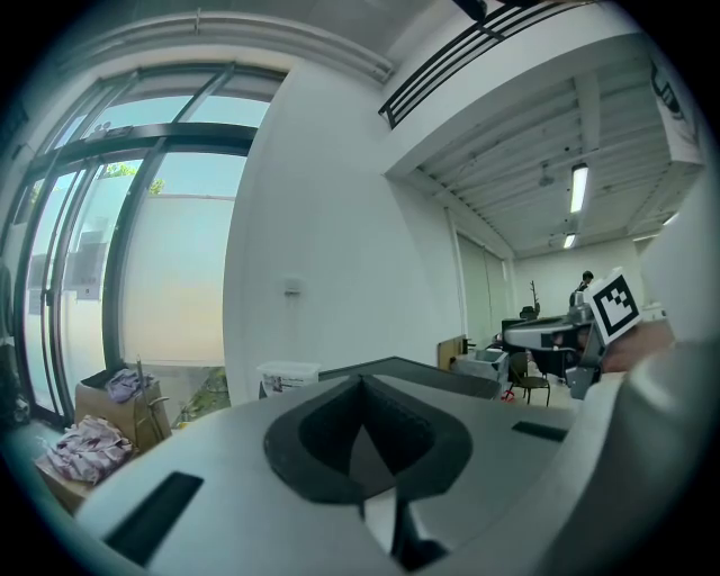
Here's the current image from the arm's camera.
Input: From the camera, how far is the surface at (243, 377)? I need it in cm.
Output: 74.2 centimetres
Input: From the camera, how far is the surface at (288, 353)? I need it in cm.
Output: 89.3 centimetres
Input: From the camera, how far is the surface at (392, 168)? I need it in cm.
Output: 142.2 centimetres
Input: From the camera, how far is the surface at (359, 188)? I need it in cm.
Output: 130.3 centimetres
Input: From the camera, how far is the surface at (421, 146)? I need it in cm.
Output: 114.1 centimetres
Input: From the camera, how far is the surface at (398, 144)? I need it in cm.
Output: 128.8 centimetres
